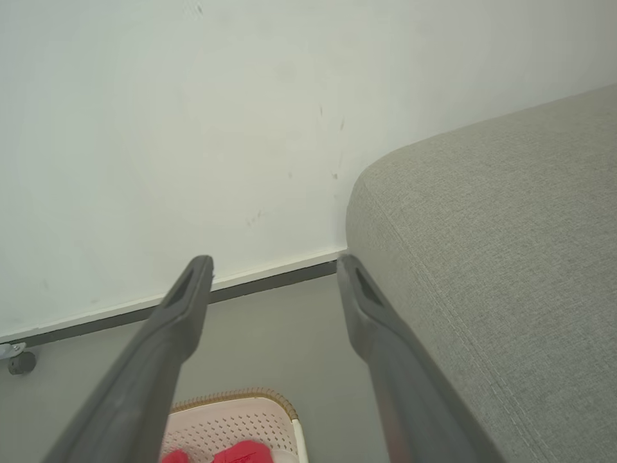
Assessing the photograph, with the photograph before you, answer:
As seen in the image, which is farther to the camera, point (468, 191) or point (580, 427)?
point (468, 191)

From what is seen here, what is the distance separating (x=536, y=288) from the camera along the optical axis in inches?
8.90

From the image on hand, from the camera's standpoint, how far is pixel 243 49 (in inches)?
20.38

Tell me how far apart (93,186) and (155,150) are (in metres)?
0.159

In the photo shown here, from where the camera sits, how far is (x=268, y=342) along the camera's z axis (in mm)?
660

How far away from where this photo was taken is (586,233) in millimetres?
239

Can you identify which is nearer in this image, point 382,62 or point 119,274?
point 382,62

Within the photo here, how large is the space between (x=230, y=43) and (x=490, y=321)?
0.529 meters

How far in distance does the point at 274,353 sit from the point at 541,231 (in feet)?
1.718

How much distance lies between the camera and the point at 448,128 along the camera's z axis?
2.030 ft

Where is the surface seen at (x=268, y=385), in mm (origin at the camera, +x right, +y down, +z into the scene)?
(-76, 299, 580)

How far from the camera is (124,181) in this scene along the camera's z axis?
0.605 meters

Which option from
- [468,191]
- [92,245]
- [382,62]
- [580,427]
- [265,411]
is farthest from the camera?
[92,245]

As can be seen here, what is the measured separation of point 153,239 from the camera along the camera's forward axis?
0.678 meters

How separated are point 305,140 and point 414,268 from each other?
37.4cm

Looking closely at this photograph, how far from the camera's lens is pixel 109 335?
784 millimetres

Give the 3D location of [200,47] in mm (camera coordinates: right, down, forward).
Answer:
(-173, -296, 509)
